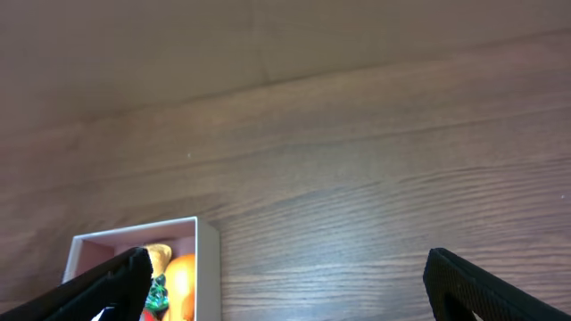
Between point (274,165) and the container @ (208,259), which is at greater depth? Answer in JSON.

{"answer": "point (274,165)"}

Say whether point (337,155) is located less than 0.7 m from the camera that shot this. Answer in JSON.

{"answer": true}

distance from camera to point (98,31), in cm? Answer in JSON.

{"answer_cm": 47.2}

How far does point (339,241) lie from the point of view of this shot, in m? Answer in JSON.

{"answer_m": 0.447}

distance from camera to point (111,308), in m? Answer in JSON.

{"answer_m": 0.081}

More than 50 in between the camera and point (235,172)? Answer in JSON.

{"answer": false}

